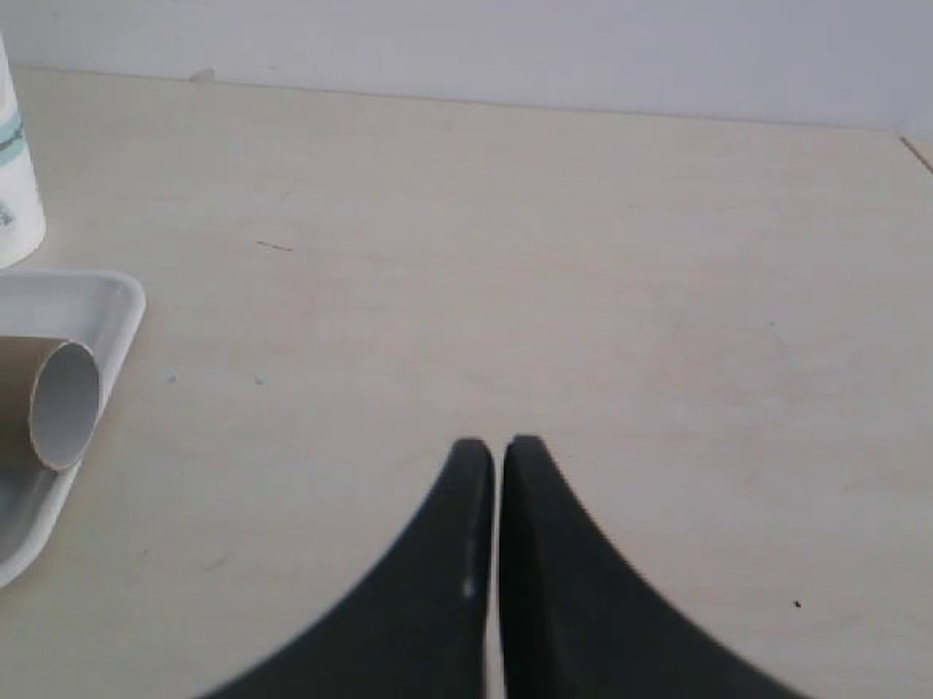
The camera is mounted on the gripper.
### Distance, please: fingertips to the cardboard tube at pixel (51, 385). Use a full sentence.
Measured from the fingertips, the cardboard tube at pixel (51, 385) is 261 mm away.

